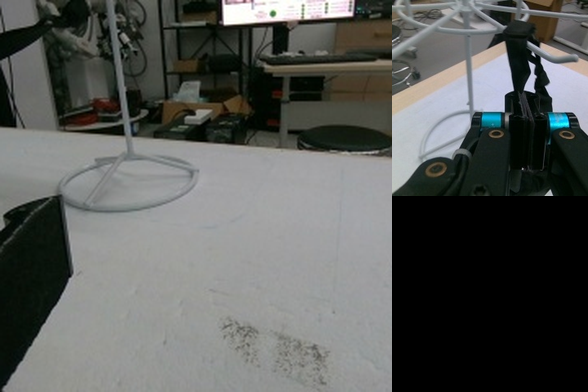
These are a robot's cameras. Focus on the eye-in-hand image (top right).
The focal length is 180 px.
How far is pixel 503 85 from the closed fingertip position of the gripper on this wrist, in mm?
278

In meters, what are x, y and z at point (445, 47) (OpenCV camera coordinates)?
(-0.443, -0.513, 1.818)

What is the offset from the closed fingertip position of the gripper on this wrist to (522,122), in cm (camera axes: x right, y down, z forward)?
(-0.3, 0.4, -3.0)

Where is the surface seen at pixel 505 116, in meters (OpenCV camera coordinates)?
(0.008, 0.009, 0.089)

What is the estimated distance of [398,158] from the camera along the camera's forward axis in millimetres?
264

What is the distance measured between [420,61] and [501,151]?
169.9 centimetres

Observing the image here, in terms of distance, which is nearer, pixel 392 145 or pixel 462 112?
pixel 392 145

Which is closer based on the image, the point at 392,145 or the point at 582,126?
the point at 392,145

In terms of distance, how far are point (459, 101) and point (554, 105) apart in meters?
0.19

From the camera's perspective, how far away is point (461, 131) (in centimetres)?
29.9

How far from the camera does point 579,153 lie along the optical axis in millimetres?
59

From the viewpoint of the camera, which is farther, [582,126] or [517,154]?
[582,126]

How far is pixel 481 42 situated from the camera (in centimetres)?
183.6

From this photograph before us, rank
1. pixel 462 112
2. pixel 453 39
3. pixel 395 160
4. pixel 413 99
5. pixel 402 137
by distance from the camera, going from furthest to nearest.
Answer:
pixel 453 39 > pixel 413 99 > pixel 462 112 > pixel 402 137 > pixel 395 160

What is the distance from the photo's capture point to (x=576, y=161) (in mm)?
55

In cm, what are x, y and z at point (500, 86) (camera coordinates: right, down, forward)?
(2.3, -2.6, 38.6)

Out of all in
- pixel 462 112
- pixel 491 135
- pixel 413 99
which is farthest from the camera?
pixel 413 99

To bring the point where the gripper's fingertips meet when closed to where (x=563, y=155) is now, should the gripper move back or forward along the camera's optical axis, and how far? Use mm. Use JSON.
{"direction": "back", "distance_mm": 52}

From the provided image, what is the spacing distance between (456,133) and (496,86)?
0.14 m

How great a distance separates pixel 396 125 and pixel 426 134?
0.06 meters

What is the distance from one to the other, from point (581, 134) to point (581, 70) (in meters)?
0.46

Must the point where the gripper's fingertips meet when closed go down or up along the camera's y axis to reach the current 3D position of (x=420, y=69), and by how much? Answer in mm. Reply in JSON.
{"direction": "up", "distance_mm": 251}

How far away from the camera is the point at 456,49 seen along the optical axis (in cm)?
179.3

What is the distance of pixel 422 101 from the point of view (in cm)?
34.8

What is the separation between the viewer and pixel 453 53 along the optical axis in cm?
173.2

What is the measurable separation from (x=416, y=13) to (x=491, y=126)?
2756 mm

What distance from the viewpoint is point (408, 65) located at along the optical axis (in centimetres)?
135.0
